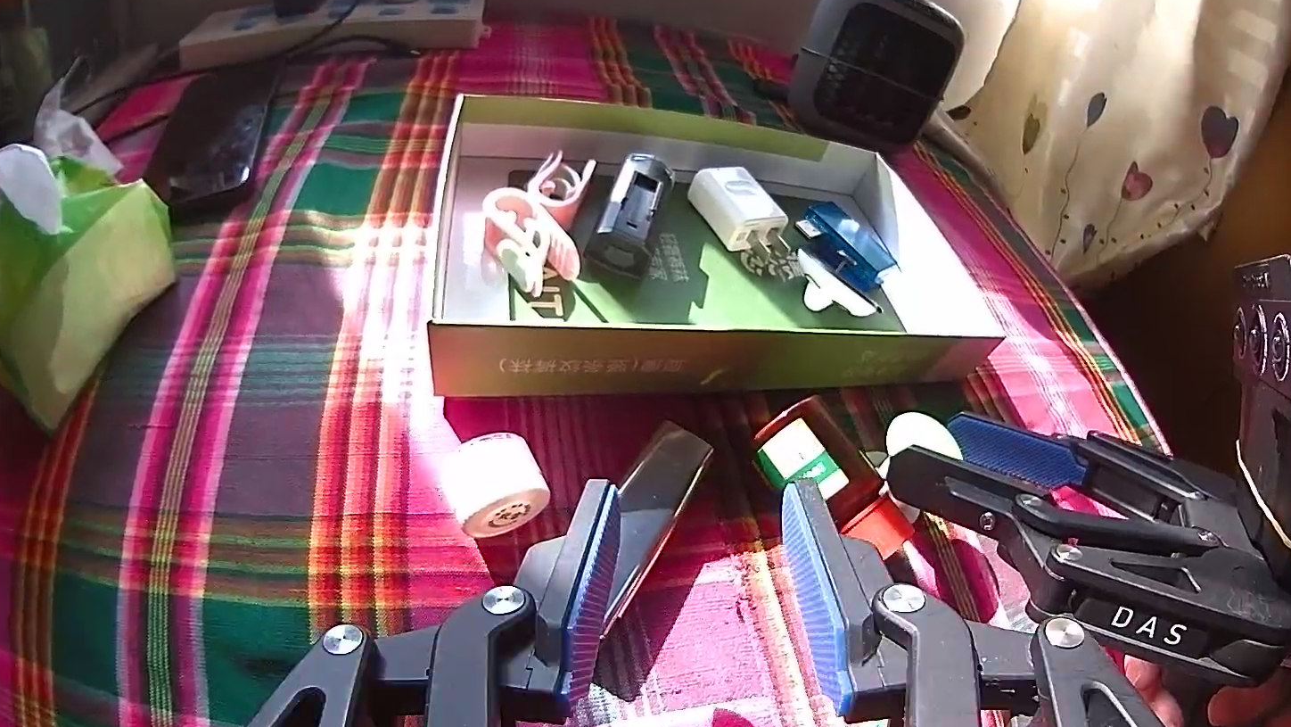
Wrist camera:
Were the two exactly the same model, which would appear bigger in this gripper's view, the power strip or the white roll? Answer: The white roll
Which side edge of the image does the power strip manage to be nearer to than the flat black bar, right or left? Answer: Left
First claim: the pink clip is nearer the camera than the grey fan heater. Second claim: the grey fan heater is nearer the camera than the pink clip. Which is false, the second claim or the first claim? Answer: The second claim
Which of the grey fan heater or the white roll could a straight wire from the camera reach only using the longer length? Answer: The grey fan heater
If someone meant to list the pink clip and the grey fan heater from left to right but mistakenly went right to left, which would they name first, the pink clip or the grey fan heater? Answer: The grey fan heater
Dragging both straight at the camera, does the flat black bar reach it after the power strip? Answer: No
